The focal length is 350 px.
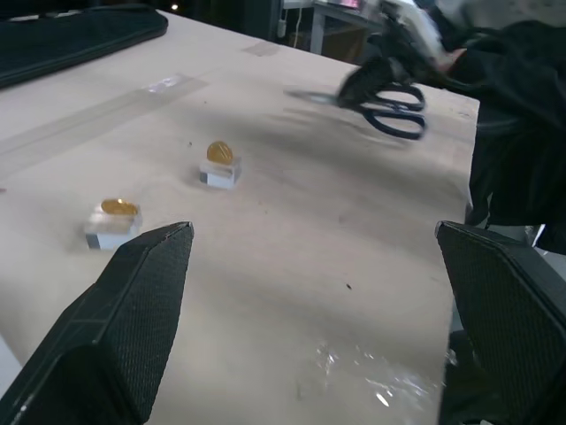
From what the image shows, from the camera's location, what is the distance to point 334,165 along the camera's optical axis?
0.355 metres

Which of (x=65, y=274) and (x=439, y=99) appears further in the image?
(x=439, y=99)

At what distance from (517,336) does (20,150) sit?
0.360 metres

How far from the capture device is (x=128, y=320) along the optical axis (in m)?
0.063

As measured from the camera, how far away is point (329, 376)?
18.4 centimetres

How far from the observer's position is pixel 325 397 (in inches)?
6.92

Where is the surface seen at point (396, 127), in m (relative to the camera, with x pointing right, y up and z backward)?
(0.143, 0.111, -0.446)

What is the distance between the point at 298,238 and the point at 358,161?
0.144 m

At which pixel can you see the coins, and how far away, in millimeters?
(118,207), 235 millimeters

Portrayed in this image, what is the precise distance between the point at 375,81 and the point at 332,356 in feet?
0.922

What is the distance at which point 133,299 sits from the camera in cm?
6.5

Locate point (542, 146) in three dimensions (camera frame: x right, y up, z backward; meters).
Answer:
(0.594, 0.156, -0.799)

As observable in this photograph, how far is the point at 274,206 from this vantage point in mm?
288

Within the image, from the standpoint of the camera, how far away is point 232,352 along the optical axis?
0.186m

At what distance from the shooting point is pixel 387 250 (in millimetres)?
269

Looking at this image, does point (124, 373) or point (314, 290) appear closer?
point (124, 373)

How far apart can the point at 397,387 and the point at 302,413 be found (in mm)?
55

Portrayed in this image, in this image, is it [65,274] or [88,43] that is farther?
[88,43]
